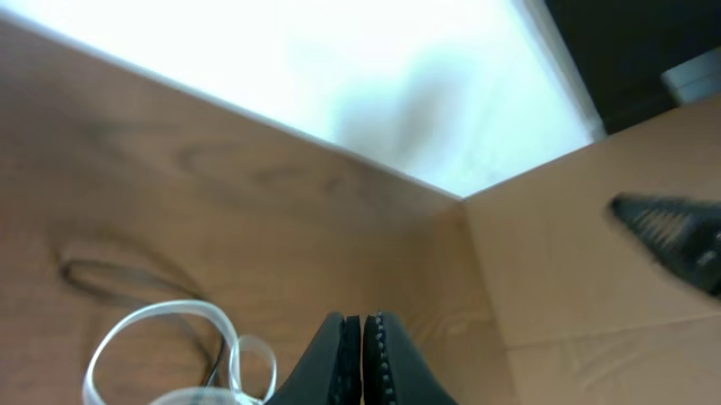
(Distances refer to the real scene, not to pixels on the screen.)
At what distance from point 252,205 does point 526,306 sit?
741 millimetres

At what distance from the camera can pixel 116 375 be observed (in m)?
0.305

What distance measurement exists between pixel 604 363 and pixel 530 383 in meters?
0.172

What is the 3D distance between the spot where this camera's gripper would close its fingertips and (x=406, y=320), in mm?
579

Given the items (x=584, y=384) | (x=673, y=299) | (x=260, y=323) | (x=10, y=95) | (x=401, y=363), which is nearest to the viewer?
(x=401, y=363)

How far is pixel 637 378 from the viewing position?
74.6 cm

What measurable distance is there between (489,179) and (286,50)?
2.228ft

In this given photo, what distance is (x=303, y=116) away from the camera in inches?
22.51

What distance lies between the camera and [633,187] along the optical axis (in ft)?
2.619

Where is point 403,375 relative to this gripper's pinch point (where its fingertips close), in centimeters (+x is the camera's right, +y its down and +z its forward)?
(0.8, -0.4, -3.2)

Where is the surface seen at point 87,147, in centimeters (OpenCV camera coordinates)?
(-26.7, -5.4, 35.1)

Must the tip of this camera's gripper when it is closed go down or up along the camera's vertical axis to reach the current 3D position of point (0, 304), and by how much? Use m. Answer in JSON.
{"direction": "down", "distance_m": 0.041}

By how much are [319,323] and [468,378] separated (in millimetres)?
405

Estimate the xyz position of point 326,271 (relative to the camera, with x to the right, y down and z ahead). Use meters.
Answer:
(-0.054, 0.101, 0.538)

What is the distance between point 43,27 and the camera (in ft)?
1.184

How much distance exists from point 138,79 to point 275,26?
17.1 centimetres

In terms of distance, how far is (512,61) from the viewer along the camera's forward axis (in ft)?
1.785

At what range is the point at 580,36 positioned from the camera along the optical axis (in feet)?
1.743

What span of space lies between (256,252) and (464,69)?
1.289 ft

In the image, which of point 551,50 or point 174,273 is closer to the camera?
point 174,273

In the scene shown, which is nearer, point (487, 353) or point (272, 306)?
point (272, 306)

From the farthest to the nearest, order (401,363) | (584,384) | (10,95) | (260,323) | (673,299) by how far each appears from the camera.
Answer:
(584,384) > (673,299) > (260,323) > (10,95) > (401,363)

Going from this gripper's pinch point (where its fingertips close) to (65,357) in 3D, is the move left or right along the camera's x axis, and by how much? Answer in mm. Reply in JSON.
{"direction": "left", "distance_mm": 232}

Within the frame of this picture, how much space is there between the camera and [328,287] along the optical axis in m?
0.530

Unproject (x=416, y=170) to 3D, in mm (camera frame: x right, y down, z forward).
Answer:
(120, -74, 828)

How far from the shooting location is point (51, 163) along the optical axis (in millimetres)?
324
